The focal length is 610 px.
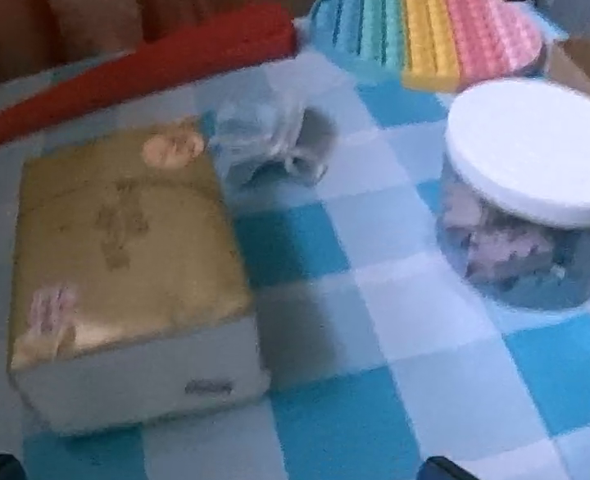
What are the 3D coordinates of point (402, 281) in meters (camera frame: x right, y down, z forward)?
(0.053, 0.020, 0.299)

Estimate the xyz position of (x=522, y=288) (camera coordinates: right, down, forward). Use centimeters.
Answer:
(10.9, 2.0, 27.7)

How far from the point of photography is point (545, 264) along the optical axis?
26.3 centimetres

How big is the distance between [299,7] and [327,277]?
1.026 metres

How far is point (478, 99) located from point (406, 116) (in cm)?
11.8

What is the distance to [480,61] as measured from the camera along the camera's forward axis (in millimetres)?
439

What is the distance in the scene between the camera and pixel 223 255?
0.233 m

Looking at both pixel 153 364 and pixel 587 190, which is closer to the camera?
pixel 153 364

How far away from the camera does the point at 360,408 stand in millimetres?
251

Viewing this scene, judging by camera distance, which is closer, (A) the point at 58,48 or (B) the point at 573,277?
(B) the point at 573,277

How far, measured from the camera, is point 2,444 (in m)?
0.241

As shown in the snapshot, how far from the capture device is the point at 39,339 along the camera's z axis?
208 millimetres

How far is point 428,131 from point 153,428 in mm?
256

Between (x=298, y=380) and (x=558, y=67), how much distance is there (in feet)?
0.794

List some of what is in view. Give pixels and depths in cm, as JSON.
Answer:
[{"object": "red strip", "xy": [131, 74], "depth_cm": 43.8}, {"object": "white lid", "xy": [545, 168], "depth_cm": 25.0}, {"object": "gold tissue pack", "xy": [123, 250], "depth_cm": 23.6}, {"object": "grey crumpled pouch", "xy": [279, 139], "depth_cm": 34.5}]

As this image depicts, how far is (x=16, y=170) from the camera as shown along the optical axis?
15.22 inches

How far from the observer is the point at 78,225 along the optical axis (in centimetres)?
24.9

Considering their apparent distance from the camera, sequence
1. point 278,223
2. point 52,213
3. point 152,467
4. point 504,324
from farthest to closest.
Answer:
point 278,223 > point 504,324 > point 52,213 > point 152,467
